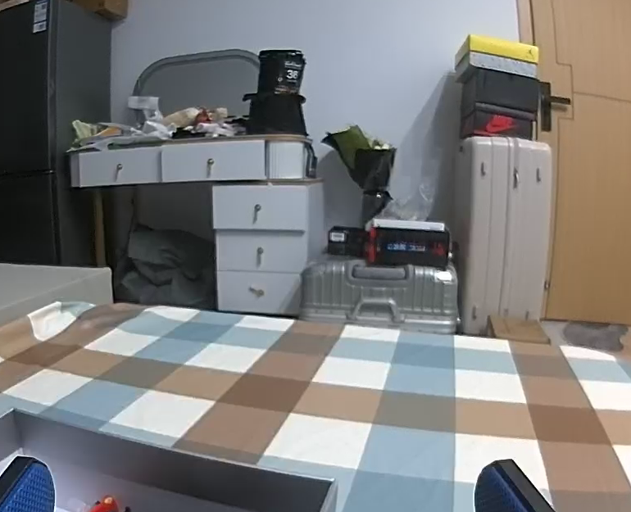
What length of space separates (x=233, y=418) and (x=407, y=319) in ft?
3.75

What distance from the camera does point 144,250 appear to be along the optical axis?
198.9cm

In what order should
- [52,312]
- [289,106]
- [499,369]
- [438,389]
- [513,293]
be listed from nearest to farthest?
1. [438,389]
2. [499,369]
3. [52,312]
4. [513,293]
5. [289,106]

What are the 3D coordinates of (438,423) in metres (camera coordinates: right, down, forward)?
(0.095, 0.124, 0.361)

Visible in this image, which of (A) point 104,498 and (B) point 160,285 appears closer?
(A) point 104,498

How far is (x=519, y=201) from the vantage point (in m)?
1.54

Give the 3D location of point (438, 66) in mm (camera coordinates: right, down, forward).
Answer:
(527, -803, 1989)

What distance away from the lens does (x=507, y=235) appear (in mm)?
1565

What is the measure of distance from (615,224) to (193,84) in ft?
6.40

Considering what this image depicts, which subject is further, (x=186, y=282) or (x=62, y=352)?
(x=186, y=282)

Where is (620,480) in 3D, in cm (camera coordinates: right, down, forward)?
(21.0, 14.1, 27.0)

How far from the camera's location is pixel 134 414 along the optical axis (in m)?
0.36

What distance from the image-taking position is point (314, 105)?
2.10 metres

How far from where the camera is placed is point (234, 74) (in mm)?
2061

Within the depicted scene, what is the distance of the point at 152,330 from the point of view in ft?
1.84

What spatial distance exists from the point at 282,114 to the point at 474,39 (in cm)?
73.0

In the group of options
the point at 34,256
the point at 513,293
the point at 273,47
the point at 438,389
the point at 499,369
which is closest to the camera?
the point at 438,389

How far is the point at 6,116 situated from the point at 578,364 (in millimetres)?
2191

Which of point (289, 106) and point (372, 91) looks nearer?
point (289, 106)

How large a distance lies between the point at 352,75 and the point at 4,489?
84.54 inches

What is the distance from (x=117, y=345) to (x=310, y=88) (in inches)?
70.37

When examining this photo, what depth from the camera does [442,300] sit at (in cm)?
143.3

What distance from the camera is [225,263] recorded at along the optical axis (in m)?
1.80
